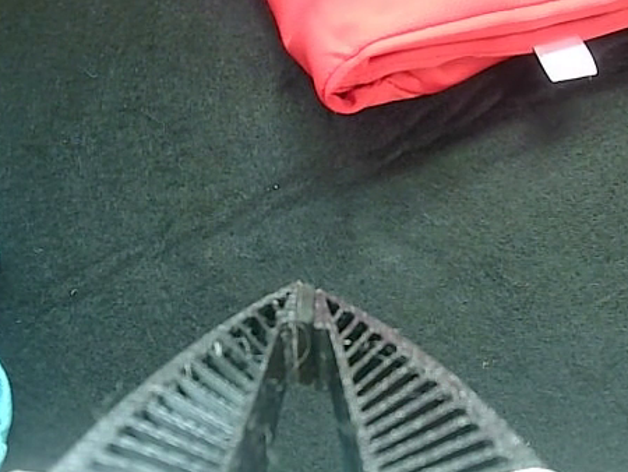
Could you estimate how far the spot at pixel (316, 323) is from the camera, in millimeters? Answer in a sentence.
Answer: Looking through the camera, the spot at pixel (316, 323) is about 123mm away.
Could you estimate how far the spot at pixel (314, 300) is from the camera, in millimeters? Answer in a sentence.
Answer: Looking through the camera, the spot at pixel (314, 300) is about 129mm away.
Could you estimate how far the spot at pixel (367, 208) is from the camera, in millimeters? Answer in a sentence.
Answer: Looking through the camera, the spot at pixel (367, 208) is about 207mm away.
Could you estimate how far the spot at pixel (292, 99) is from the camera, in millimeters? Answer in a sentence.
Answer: Looking through the camera, the spot at pixel (292, 99) is about 222mm away.
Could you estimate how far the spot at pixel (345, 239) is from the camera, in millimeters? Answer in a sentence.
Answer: Looking through the camera, the spot at pixel (345, 239) is about 206mm away.
